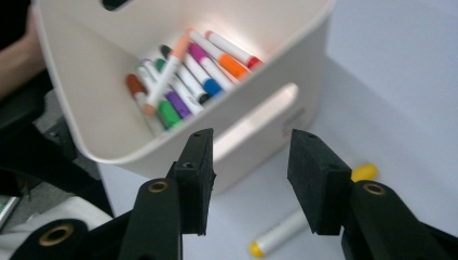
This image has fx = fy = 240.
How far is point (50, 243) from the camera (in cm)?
5.1
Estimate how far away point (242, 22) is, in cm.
30.0
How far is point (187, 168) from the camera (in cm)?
7.1
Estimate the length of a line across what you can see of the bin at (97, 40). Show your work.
True span ≈ 19.2 cm
Edge pixels: (57, 96), (318, 96)
Span in the image = 318 - 57 = 261 px
